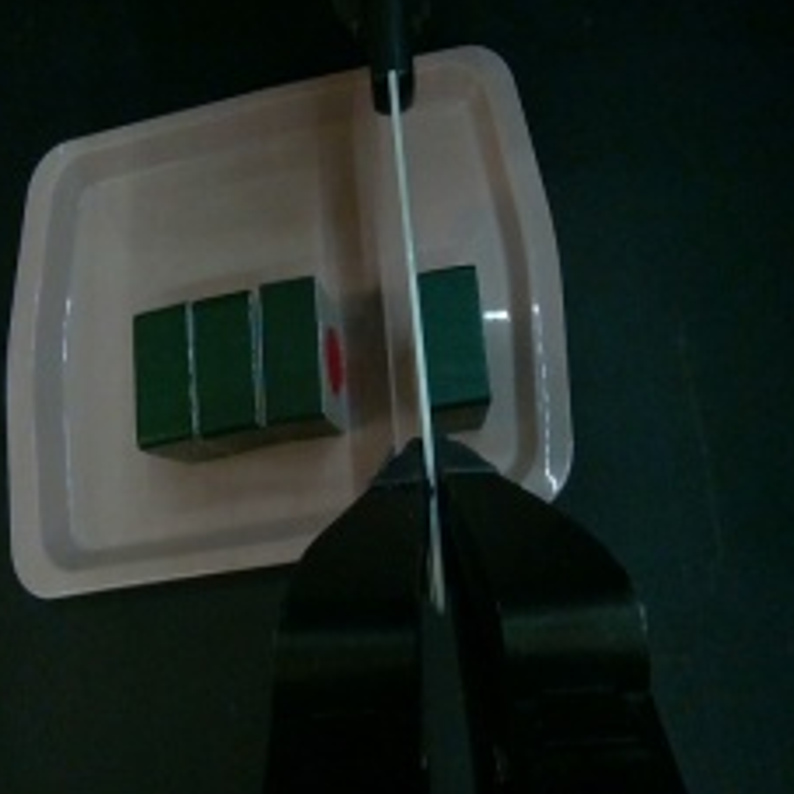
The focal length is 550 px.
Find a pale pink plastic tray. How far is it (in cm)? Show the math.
Pixel: (295, 180)
Edges: (13, 346), (383, 322)
Apparent size = √((383 − 13)² + (346 − 322)²) = 371 px
Physical size ≈ 13.8 cm
Depth = focal length × physical size / apparent size = 550 × 13.8 / 371 = 20.5 cm
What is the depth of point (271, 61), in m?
0.230
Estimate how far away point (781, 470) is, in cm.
17.7
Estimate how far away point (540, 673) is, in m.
0.072
